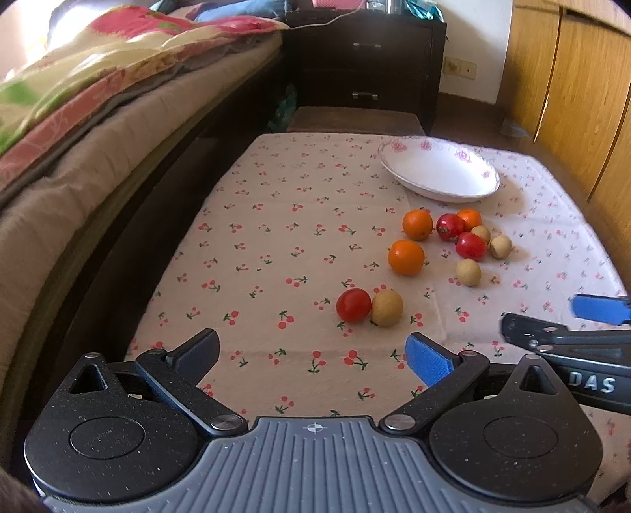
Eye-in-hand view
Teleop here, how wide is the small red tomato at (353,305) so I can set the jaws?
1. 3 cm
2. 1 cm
1
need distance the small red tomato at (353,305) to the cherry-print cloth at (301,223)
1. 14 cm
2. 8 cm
1
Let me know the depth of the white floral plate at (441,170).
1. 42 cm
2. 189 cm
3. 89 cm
1
